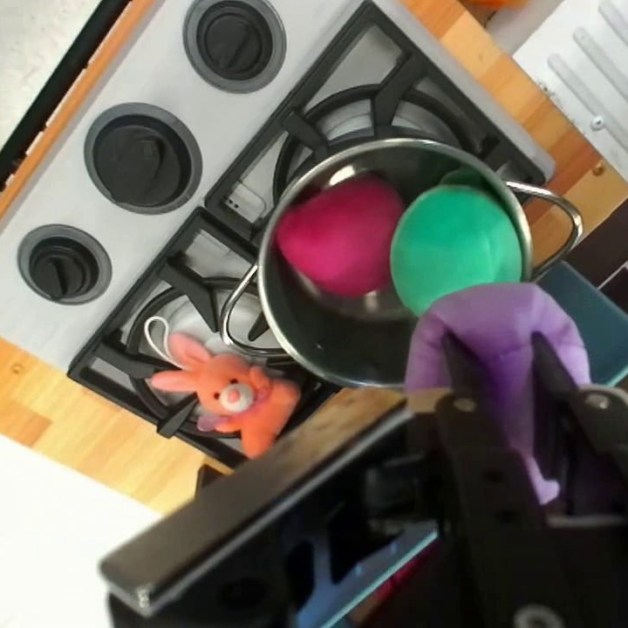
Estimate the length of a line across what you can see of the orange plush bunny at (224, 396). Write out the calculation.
Actual size ≈ 6.9 cm
Edge pixels: (175, 371), (282, 426)
Size in pixels = √((282 − 175)² + (426 − 371)²) = 120 px
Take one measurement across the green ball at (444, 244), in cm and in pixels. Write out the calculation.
Actual size ≈ 5.6 cm
Edge pixels: (390, 264), (512, 221)
Size in pixels = √((512 − 390)² + (264 − 221)²) = 129 px
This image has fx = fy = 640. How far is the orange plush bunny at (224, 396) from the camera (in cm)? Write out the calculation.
Distance from the camera = focal length × actual size ÷ size in pixels = 640 × 6.9 ÷ 120 = 36.8 cm
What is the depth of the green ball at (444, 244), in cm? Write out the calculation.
Distance from the camera = focal length × actual size ÷ size in pixels = 640 × 5.6 ÷ 129 = 27.8 cm
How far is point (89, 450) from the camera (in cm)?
42.7
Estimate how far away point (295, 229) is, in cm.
29.5
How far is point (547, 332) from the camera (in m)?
0.160
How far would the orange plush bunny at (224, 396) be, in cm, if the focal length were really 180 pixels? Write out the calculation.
Distance from the camera = focal length × actual size ÷ size in pixels = 180 × 6.9 ÷ 120 = 10.3 cm
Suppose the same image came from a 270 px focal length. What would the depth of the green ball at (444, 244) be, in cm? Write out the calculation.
Distance from the camera = focal length × actual size ÷ size in pixels = 270 × 5.6 ÷ 129 = 11.7 cm
